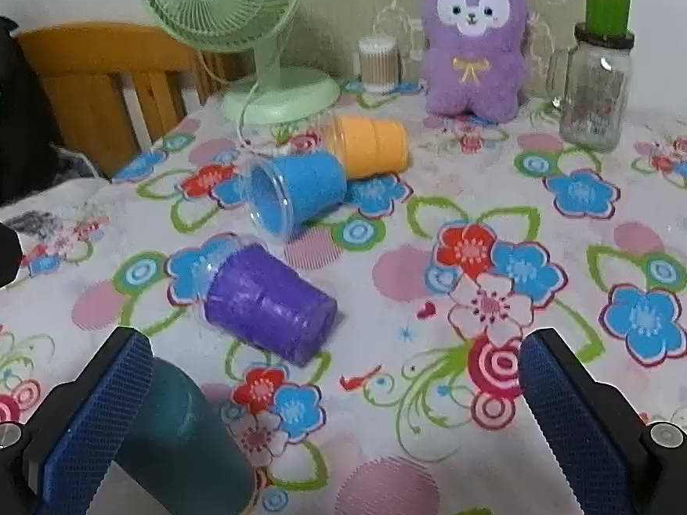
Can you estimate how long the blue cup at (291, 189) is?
about 9.7cm
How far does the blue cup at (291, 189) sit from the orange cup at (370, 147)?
about 10.4cm
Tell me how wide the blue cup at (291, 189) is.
about 6.5cm
